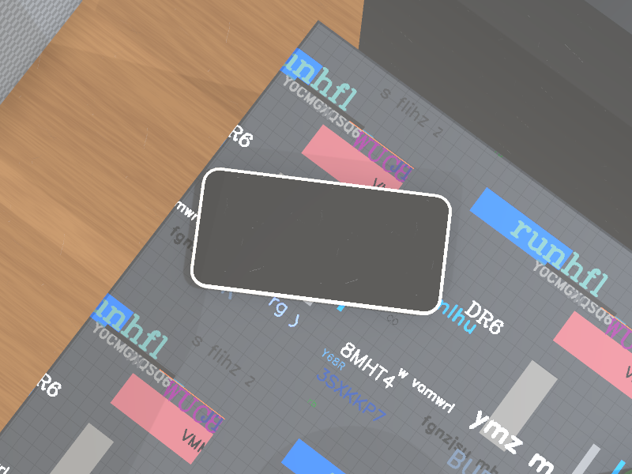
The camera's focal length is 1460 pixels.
I'd like the distance from the camera to the phone @ (321, 241).

91.5 centimetres.

Give me the difference in range between point (204, 157) and point (442, 271), the first being farther.

75.7 centimetres.

Tell which is farther away: point (302, 201) or point (75, 12).

Point (75, 12).

If you stretched a string from the phone @ (321, 241) straight to point (204, 157), how long would it be?

77.2 centimetres.

Checking: how far is point (346, 291) from my camera right now?

91.1 centimetres.

Point (457, 72) — depth?

113.1 centimetres.

how about point (359, 250), is it farther than 200 centimetres from the camera

No.

